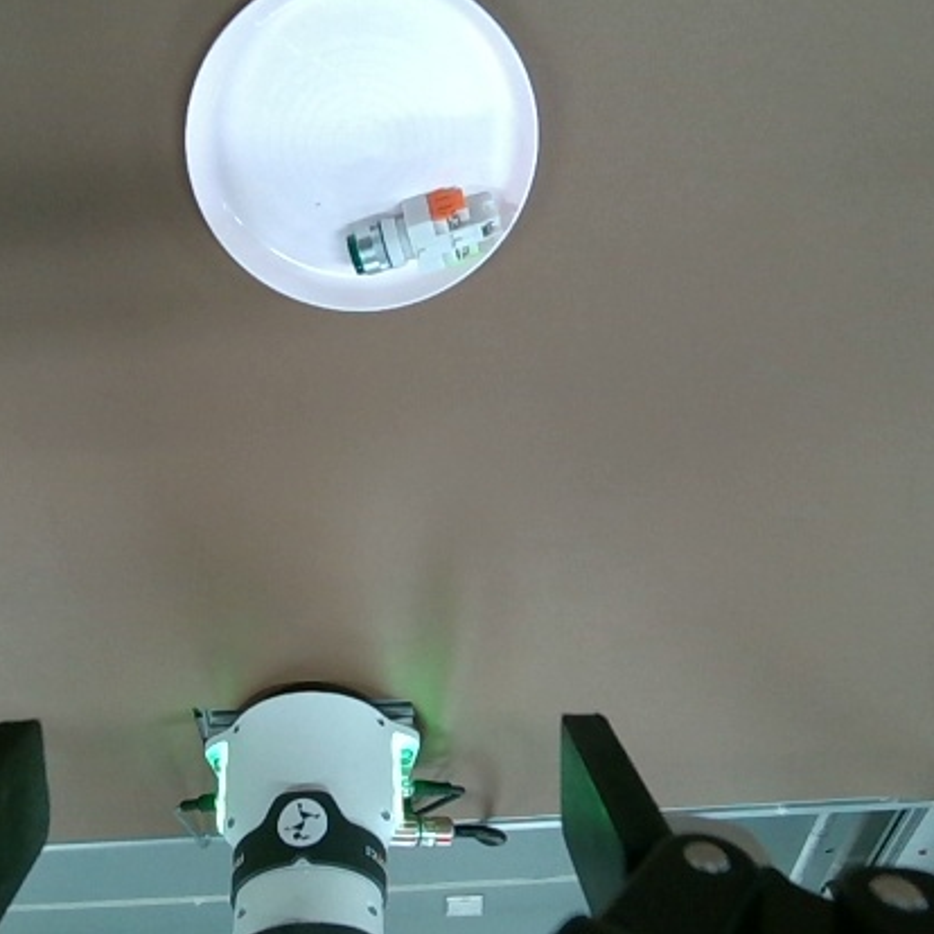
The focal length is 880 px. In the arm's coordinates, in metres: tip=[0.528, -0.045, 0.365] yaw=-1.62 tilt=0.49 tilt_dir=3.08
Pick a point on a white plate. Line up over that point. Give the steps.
White plate: at (364, 89)
Where the gripper would land: (334, 134)
Error right in the image ≈ 0.016 m
Error up in the image ≈ 0.024 m
Image right, in the arm's axes = (cos(yaw), sin(yaw)) = (cos(-1.62), sin(-1.62)) = (-0.049, -0.999)
Image up, in the arm's axes = (-sin(yaw), cos(yaw)) = (0.999, -0.049)
Move = error right × image right + error up × image up = 0.016 × (-0.049, -0.999) + 0.024 × (0.999, -0.049) = (0.023, -0.017) m
Target = tip + move = (0.528, -0.045) + (0.023, -0.017) = (0.551, -0.062) m
Length of the move = √(0.023² + (-0.017)²) = 0.029 m
Lined up before the move (within 0.02 m)? 0.029 ≥ 0.02, so no
